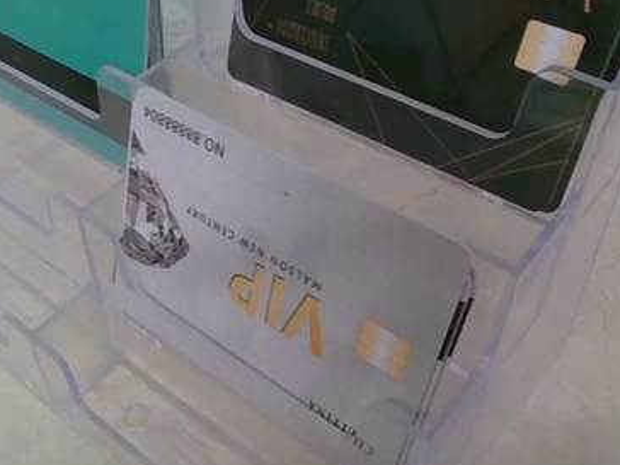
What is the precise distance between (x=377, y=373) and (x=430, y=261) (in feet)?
0.08

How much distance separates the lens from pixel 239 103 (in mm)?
164

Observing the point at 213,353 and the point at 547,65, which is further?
the point at 213,353

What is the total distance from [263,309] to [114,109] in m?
0.07

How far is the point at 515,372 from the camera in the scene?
17.8cm

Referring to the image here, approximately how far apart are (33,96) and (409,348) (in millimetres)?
138

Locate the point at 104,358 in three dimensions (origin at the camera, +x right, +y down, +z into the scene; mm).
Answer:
(-59, 36, 194)

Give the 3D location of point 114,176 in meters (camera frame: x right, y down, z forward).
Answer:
(-0.070, -0.020, 0.251)

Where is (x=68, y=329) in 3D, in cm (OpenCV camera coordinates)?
(-7.2, 2.9, 20.3)

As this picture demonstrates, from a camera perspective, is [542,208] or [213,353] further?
[213,353]

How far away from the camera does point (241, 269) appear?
0.14 m

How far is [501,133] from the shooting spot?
12.9 cm

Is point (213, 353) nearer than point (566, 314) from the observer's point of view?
Yes

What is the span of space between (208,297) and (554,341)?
0.10 meters

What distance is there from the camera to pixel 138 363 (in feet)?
0.63

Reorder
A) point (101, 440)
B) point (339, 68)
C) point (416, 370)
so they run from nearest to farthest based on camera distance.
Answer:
1. point (416, 370)
2. point (339, 68)
3. point (101, 440)

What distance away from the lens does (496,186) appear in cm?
13.2

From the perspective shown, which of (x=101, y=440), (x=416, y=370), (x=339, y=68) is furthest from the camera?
(x=101, y=440)

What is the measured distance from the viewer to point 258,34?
6.28 inches

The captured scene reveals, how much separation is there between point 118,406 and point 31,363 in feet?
0.11

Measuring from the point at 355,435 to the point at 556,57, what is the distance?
0.08 metres

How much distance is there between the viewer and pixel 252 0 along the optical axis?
0.16m

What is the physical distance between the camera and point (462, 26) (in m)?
0.13
